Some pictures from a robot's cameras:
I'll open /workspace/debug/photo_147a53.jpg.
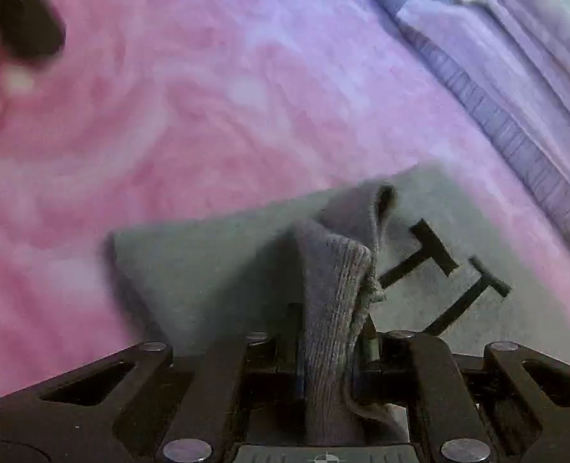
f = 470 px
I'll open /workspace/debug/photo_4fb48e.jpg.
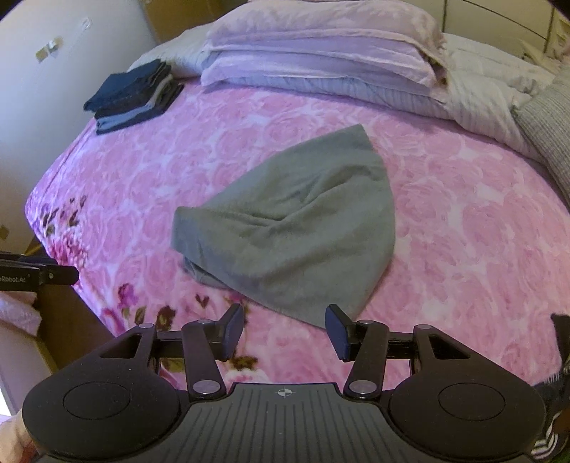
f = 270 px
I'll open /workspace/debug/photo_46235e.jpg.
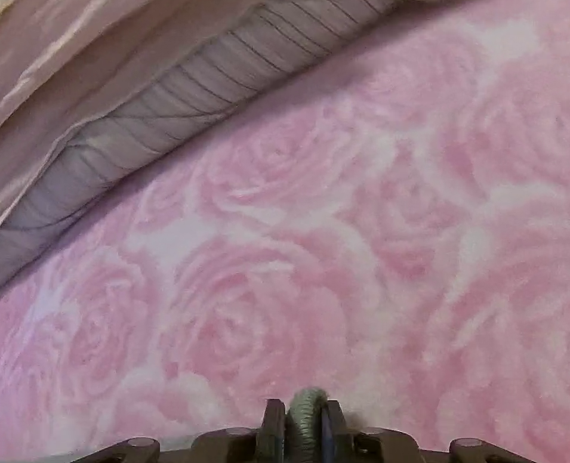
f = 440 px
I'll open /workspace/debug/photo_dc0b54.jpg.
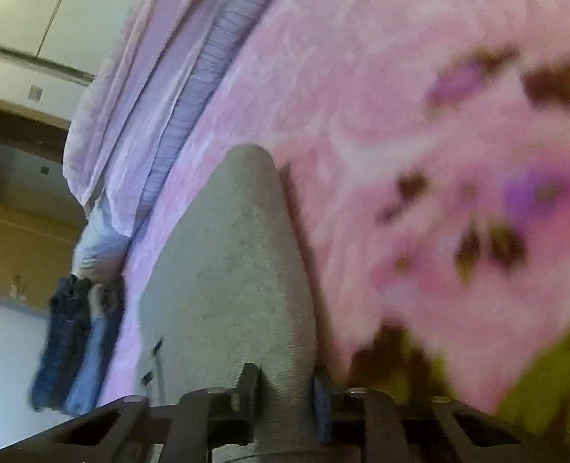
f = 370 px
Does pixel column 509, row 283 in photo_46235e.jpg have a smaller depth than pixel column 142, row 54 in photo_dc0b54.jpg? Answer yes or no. yes
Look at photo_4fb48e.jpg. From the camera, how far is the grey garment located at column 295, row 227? 42.4 cm
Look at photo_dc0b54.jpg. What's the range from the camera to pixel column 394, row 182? 16.6 cm
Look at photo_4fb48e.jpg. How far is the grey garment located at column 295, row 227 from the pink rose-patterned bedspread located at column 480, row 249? 32.1 cm
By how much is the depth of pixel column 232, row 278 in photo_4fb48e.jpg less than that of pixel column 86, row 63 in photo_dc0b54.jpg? 135.5 cm
